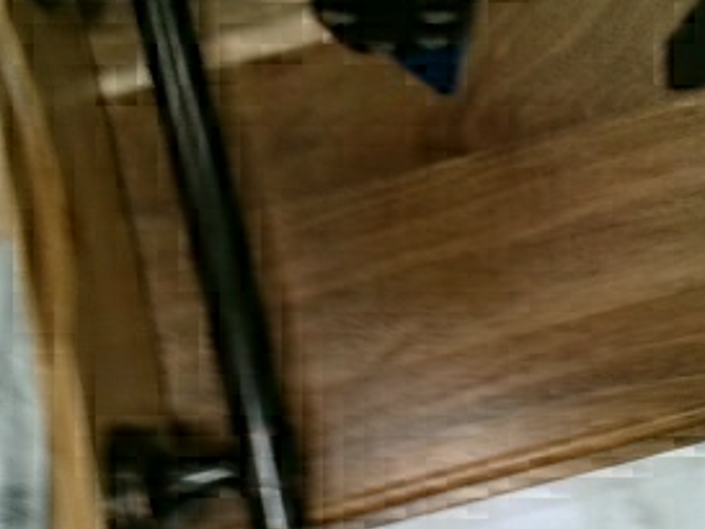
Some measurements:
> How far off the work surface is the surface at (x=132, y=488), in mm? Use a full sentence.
Measured up from the work surface, the surface at (x=132, y=488) is at 100 millimeters.
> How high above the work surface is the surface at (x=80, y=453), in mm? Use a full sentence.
Relative to the work surface, the height of the surface at (x=80, y=453) is 111 millimeters.
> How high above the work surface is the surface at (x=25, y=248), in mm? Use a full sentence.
The surface at (x=25, y=248) is 106 millimeters above the work surface.
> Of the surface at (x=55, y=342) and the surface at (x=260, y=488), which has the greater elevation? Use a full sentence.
The one that's higher is the surface at (x=55, y=342).
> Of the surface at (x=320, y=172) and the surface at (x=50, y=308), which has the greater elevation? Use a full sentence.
The one that's higher is the surface at (x=50, y=308).
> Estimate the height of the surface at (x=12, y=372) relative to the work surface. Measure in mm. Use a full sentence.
Measured up from the work surface, the surface at (x=12, y=372) is at 50 millimeters.
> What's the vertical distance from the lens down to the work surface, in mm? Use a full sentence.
The lens's height over the work surface is 364 millimeters.
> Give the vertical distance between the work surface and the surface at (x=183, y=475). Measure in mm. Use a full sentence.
The surface at (x=183, y=475) is 88 millimeters above the work surface.
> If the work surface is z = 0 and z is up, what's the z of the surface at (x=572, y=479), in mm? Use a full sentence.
The surface at (x=572, y=479) is 0 millimeters above the work surface.
